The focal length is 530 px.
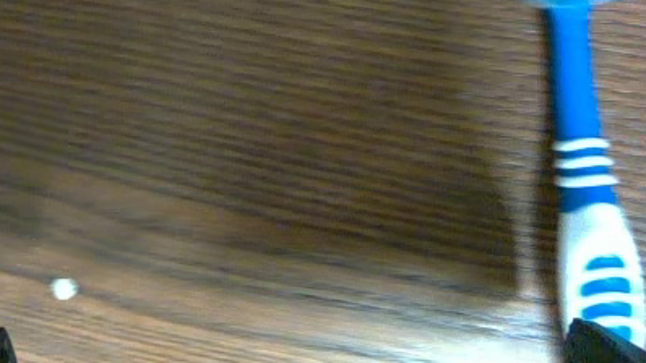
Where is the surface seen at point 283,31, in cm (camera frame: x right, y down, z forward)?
(-0.9, -3.3, 11.3)

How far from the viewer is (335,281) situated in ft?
0.390

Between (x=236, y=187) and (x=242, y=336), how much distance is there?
0.034 meters

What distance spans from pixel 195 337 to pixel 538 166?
0.085 meters

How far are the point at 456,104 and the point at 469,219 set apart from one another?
2.5 cm

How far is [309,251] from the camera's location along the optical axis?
11.8cm

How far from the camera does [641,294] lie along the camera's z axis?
0.119 m

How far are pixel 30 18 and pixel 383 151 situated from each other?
85mm

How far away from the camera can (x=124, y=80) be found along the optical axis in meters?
0.114

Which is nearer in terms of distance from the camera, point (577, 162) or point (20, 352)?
point (20, 352)

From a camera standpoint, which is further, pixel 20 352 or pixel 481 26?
pixel 481 26

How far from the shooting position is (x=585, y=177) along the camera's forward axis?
106 mm

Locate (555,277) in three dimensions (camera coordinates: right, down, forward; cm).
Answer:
(4.9, 2.1, 11.8)

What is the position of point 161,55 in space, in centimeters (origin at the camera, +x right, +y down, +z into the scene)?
(-3.6, -2.8, 11.4)

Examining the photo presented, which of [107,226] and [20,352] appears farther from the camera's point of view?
[107,226]

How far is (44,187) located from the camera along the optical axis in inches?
4.60

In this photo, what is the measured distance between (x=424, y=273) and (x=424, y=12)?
0.184ft

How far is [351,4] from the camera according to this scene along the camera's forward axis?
4.43 inches

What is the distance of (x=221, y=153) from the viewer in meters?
0.116

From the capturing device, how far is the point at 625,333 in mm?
105

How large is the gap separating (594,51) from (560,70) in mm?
11
